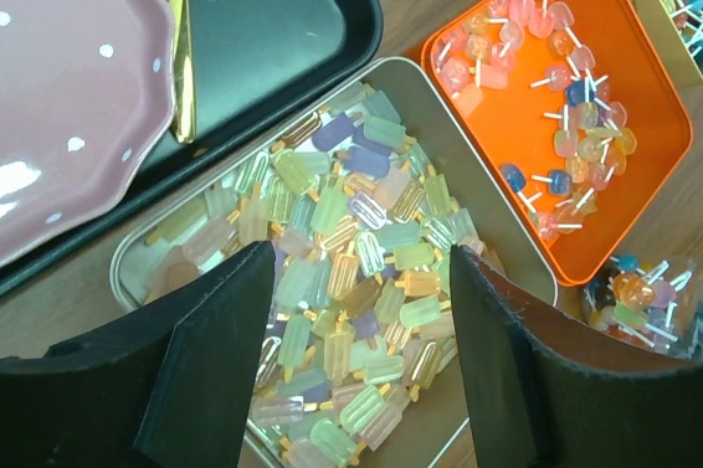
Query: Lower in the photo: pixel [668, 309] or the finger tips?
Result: Pixel [668, 309] is lower in the photo.
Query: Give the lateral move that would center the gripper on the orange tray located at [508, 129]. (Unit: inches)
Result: For the orange tray: 3.9 inches right.
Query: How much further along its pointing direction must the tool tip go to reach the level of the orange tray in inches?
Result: 7.2 inches in the pointing direction.
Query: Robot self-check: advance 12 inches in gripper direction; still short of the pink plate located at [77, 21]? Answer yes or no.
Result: No.
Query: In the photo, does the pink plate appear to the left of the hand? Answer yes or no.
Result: Yes.
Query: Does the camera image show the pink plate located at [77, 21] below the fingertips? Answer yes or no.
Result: No.
